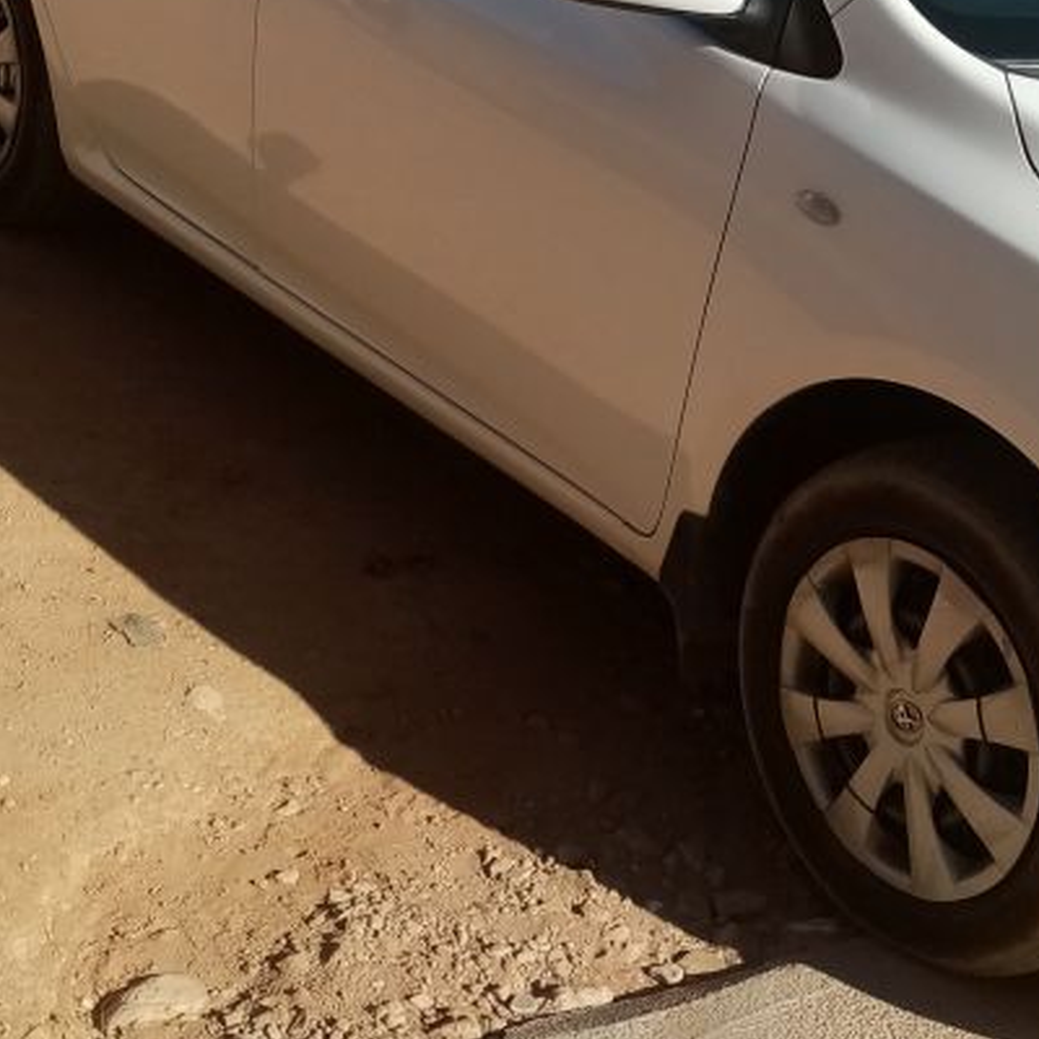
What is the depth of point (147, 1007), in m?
3.314
